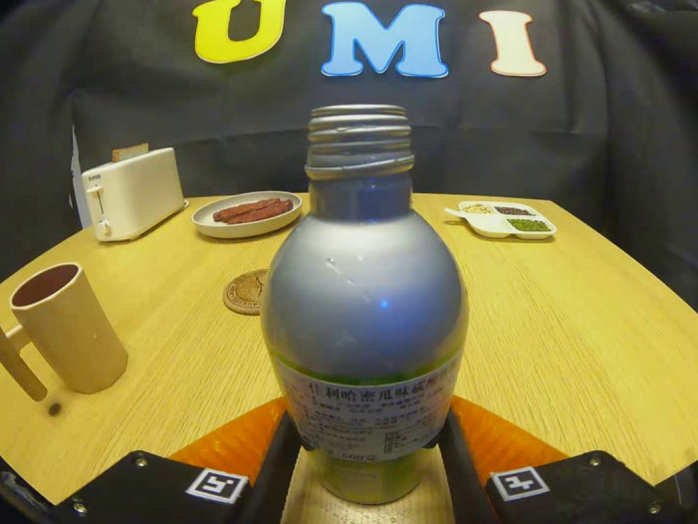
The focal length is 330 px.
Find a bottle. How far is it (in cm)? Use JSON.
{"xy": [364, 308], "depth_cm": 7.4}
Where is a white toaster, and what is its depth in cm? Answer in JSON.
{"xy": [133, 194], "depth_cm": 48.1}
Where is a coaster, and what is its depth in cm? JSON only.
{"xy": [245, 292], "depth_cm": 33.0}
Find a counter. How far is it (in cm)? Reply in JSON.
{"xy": [603, 338], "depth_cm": 23.6}
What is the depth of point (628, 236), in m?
0.578
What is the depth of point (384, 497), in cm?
12.6
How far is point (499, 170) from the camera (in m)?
0.739
